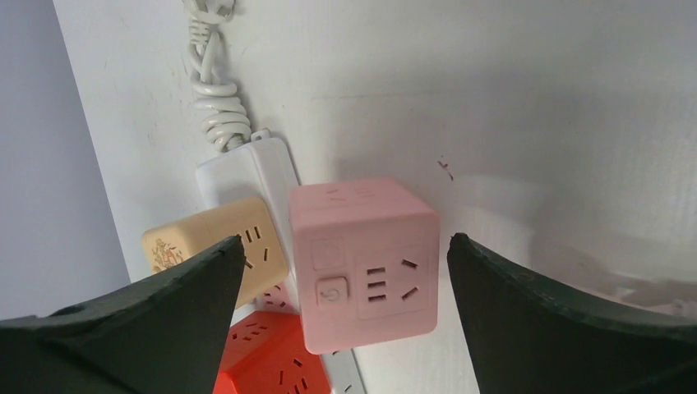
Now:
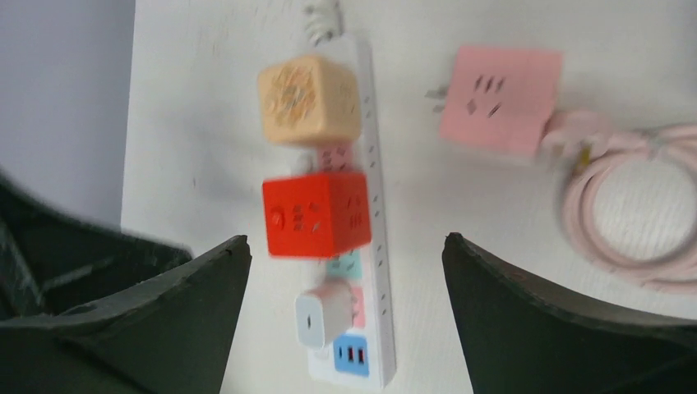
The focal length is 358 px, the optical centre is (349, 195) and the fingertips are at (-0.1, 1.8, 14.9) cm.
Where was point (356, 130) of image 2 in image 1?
[281, 270]
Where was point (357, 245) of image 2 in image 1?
out of view
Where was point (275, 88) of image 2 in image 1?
[157, 261]
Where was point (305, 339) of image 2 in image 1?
out of view
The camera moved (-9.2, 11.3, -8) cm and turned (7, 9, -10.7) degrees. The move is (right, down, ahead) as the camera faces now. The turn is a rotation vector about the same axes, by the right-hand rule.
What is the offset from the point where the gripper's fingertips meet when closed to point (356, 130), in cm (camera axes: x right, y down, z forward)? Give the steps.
In image 1: (281, 270)
Lens distortion: small
Corrected for the turn = (281, 270) rotated by (-7, -9, 10.7) degrees = (199, 301)
Parallax in y = 301 - 130 = 171 px
Pixels from centre = 301 - 195 = 106 px
Depth = (focal length * move down - pixels from centre * move ahead) / parallax = (358 * 11.3 - 106 * (-8)) / 171 = (4045.4 - (-848)) / 171 = 4893.4 / 171 = 28.6 cm
Right of the camera = (x - centre x) * depth / focal length = (356 - 349) * 28.6 / 358 = 0.6 cm
Down from the camera = (y - centre y) * depth / focal length = (130 - 195) * 28.6 / 358 = -5.2 cm
From the fingertips = (right, down, depth) - fingertips = (0.6, -5.2, 28.6) - (-0.1, 1.8, 14.9) = (0.7, -7.0, 13.7) cm
Between the fingers? no
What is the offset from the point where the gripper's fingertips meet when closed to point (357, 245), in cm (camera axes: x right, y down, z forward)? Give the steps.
In image 1: out of view, so can't triangulate
Depth ≈ 26.6 cm
Right of the camera = (x - centre x) * depth / focal length = (357 - 349) * 26.6 / 358 = 0.6 cm
Down from the camera = (y - centre y) * depth / focal length = (245 - 195) * 26.6 / 358 = 3.7 cm
From the fingertips = (right, down, depth) - fingertips = (0.6, 3.7, 26.6) - (-0.1, 1.8, 14.9) = (0.7, 1.9, 11.7) cm
Between the fingers? no
